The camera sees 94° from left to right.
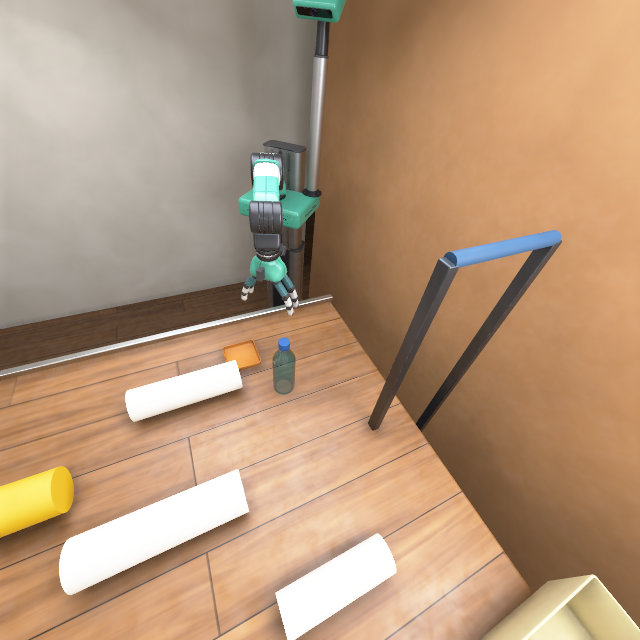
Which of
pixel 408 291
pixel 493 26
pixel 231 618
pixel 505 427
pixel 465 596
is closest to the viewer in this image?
pixel 231 618

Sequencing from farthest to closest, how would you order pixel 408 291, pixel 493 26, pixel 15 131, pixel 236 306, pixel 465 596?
1. pixel 236 306
2. pixel 15 131
3. pixel 408 291
4. pixel 493 26
5. pixel 465 596

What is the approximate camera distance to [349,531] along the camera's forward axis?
0.710 meters

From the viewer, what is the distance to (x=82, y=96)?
143.2cm

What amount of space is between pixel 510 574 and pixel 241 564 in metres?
0.607

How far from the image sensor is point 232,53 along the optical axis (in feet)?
5.096

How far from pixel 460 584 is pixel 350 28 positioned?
71.41 inches

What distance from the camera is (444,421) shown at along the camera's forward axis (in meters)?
1.224

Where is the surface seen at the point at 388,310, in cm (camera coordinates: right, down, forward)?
(32.1, -4.5, 139.9)

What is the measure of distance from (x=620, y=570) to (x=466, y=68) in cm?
134.8

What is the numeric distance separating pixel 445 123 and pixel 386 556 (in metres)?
1.139

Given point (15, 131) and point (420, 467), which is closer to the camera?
point (420, 467)

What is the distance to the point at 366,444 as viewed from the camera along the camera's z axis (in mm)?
862

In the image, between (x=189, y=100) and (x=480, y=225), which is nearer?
(x=480, y=225)

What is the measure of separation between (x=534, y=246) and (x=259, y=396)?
2.618ft

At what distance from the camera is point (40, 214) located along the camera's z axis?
1668 millimetres

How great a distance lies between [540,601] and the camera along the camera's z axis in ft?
1.965

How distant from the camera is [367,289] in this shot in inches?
60.05

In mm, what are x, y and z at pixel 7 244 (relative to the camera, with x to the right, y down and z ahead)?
(-1776, -429, 1697)

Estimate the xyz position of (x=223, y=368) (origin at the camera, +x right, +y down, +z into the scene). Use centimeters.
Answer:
(-29.0, 14.6, 89.6)

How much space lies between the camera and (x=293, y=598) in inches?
22.27

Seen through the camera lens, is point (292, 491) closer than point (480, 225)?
Yes

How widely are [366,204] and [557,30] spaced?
79.8cm
